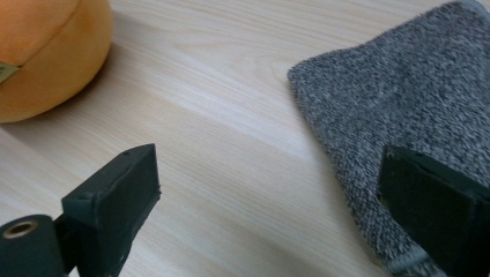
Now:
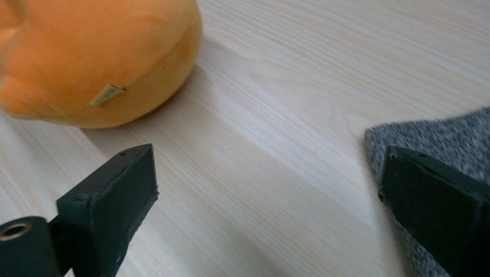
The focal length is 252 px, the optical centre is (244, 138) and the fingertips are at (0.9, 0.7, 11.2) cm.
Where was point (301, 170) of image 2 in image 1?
[231, 121]
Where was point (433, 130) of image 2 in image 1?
[346, 56]
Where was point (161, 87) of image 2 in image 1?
[69, 64]
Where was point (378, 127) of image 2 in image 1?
[297, 65]
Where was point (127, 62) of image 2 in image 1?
[13, 36]
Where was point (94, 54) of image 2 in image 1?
out of view
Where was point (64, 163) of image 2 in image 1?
out of view
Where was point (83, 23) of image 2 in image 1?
out of view
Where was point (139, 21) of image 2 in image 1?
out of view
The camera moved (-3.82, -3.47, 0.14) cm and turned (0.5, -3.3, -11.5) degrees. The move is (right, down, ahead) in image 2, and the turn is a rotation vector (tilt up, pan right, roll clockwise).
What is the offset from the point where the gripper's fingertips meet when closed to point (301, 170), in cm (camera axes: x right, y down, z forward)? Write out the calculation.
Same point in image 1: (231, 121)
Lens distortion: small
Without the rotation = (231, 121) rotated by (-0.5, 3.3, 11.5) degrees = (249, 122)
Disparity in x = 249 − 301 = -52 px
Pixels from centre = 249 − 244 = 5 px
Depth = (focal length × move right − pixels from centre × move ahead) / disparity = (252 × (-3.82) − 5 × 0.14) / (-52) = (-962.64 − 0.7) / (-52) = -963.34 / (-52) = 18.5 cm
Right of the camera = (x − centre x) × depth / focal length = (301 − 244) × 18.5 / 252 = 4.2 cm
Down from the camera = (y − centre y) × depth / focal length = (170 − 138) × 18.5 / 252 = 2.3 cm
Offset = (right, down, depth) − fingertips = (4.2, 2.3, 18.5) − (0.9, 0.7, 11.2) = (3.3, 1.6, 7.3) cm
Would closing now pinch that exact spot? no
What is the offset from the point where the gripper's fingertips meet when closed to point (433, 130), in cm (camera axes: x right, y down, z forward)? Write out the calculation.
Same point in image 1: (346, 56)
Lens distortion: small
Without the rotation = (346, 56) rotated by (-0.5, 3.3, 11.5) degrees = (378, 80)
Disparity in x = 378 − 433 = -55 px
Pixels from centre = 378 − 244 = 134 px
Depth = (focal length × move right − pixels from centre × move ahead) / disparity = (252 × (-3.82) − 134 × 0.14) / (-55) = (-962.64 − 18.76) / (-55) = -981.4 / (-55) = 17.8 cm
Right of the camera ≈ 13.5 cm
Down from the camera ≈ -0.5 cm
Offset = (right, down, depth) − fingertips = (13.5, -0.5, 17.8) − (0.9, 0.7, 11.2) = (12.6, -1.2, 6.6) cm
Would closing now pinch that exact spot? no
